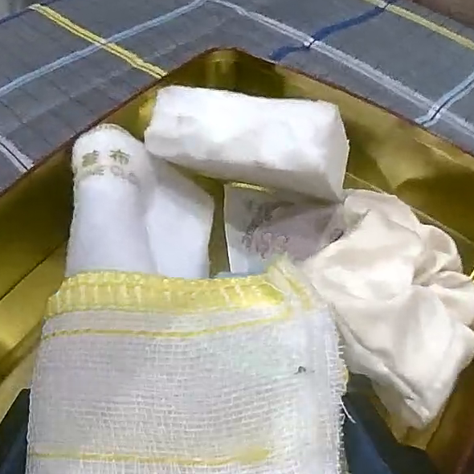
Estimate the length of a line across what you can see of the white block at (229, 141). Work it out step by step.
Physical size ≈ 7.5 cm
Opposite edges: (144, 132), (348, 154)
Size in the image = √((348 − 144)² + (154 − 132)²) = 205 px
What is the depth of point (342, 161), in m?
0.170
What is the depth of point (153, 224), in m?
0.176
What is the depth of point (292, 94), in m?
0.227
